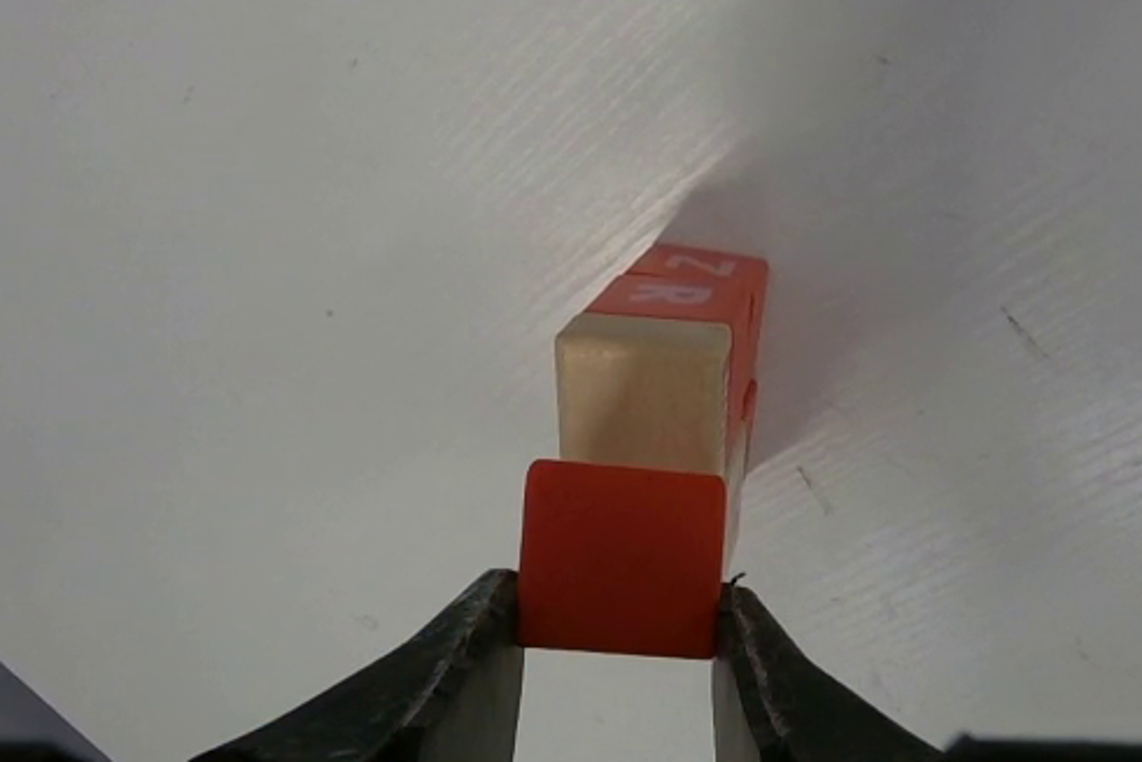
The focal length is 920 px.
**which is nearer, the plain red-orange block at pixel (621, 541) or the tan block at pixel (642, 383)**
The plain red-orange block.

**What does the plain red-orange block at pixel (621, 541) measure across?**
About 2.9cm.

**How far is the tan block at pixel (642, 383) from the plain red-orange block at pixel (621, 541)?**
About 3.5cm.

